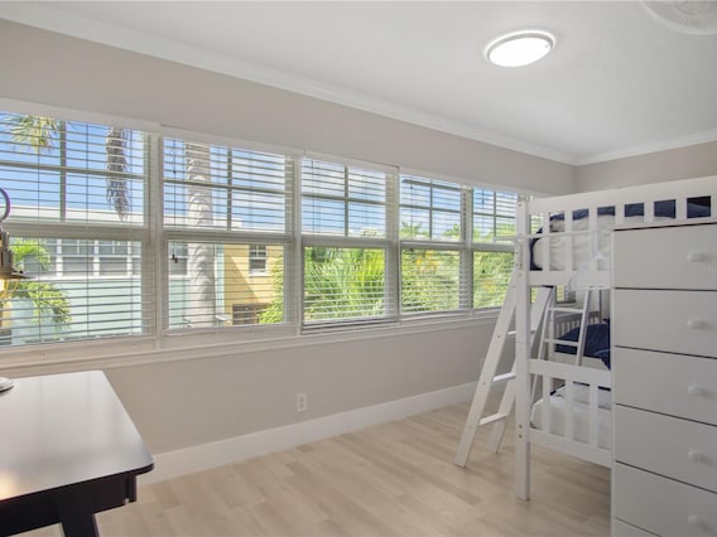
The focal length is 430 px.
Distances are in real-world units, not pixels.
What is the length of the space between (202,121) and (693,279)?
7.78 feet

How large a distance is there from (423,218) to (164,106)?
2031 mm

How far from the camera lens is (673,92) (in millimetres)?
3017

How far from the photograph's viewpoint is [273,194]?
2.70 meters

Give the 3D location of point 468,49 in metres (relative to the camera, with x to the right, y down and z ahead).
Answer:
(0.60, -1.20, 2.40)

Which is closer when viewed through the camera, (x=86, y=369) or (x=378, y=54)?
(x=86, y=369)

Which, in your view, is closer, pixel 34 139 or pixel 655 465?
pixel 655 465

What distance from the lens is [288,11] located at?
204 centimetres

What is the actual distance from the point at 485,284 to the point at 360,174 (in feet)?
5.45

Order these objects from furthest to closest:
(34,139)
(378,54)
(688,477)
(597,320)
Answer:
(597,320), (378,54), (34,139), (688,477)

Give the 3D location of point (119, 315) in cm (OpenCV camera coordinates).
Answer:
(-123, 24, 218)

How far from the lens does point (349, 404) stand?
3.01m

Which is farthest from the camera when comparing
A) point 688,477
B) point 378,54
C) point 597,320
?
point 597,320

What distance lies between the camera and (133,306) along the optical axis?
87.5 inches

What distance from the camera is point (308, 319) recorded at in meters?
2.84

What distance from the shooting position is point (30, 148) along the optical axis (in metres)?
1.96

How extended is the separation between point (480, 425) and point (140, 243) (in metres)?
2.12

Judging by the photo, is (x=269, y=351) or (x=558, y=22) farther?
(x=269, y=351)

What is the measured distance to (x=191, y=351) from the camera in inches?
93.5

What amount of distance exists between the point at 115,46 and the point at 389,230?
6.62 ft

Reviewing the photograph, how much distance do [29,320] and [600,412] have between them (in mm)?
2676

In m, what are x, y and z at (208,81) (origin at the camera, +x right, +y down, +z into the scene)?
(-0.86, -1.07, 2.45)

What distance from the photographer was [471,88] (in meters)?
2.94
